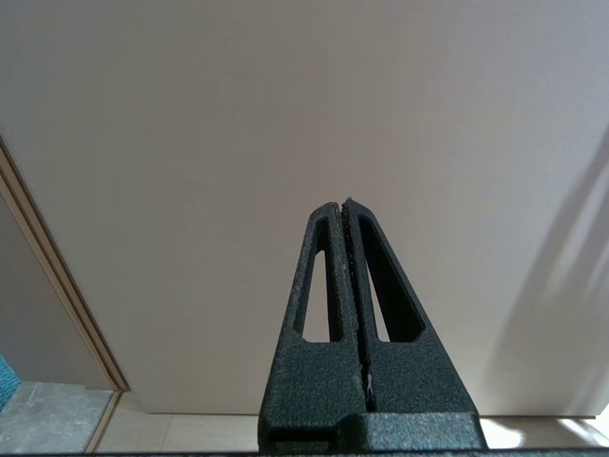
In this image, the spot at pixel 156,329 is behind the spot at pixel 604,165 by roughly 21.6 cm.
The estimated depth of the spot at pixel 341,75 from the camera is 46.1 cm.
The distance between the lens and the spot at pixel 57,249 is 63.9 cm.
